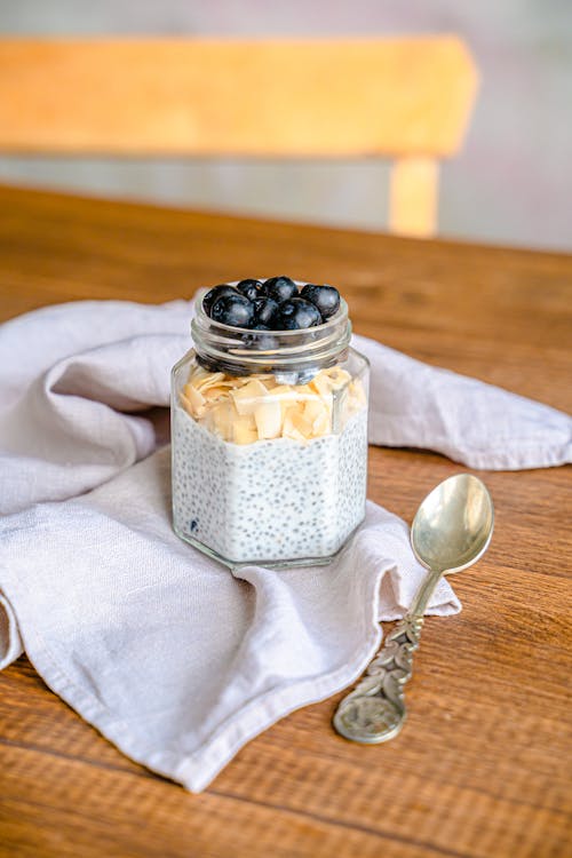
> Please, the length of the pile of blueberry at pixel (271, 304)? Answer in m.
0.046 m, roughly.
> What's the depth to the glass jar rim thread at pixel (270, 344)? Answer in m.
Approximately 0.594 m.
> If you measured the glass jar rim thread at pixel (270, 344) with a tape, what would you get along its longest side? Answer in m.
I'd say 0.052 m.
